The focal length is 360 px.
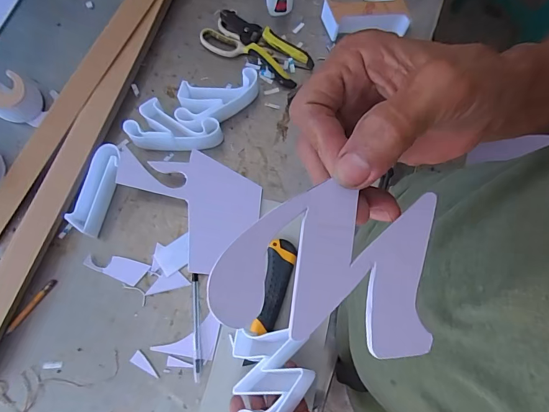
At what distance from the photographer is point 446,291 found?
10.76 inches

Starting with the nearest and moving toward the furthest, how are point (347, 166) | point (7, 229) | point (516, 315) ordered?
point (347, 166) < point (516, 315) < point (7, 229)

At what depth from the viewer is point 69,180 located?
0.548 meters

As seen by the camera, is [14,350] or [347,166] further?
[14,350]

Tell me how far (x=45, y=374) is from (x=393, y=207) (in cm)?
51.3

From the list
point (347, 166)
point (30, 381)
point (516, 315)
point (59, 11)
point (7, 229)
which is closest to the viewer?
point (347, 166)

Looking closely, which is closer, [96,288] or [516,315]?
[516,315]

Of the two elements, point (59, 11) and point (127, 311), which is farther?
point (59, 11)

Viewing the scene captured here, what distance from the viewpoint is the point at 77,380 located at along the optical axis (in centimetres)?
47.5

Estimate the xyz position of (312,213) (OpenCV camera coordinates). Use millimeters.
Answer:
(18, 4, 171)

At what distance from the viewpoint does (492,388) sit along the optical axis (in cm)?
24.4

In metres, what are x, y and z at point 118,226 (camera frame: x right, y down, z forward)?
(-0.226, 0.029, 0.531)

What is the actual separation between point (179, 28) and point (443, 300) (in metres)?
0.589

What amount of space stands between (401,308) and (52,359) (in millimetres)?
493

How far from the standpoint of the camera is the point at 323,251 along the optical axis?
0.172 metres

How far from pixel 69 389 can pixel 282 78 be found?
0.539 m

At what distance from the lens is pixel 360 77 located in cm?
18.4

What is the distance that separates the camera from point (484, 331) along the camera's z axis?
0.246 meters

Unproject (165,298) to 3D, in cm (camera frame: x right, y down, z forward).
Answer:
(-15.1, 12.9, 50.5)

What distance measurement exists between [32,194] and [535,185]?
0.611m

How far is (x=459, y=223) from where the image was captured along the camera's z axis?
28.9cm

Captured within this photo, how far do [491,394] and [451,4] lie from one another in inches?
66.97

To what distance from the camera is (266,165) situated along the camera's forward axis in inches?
22.06
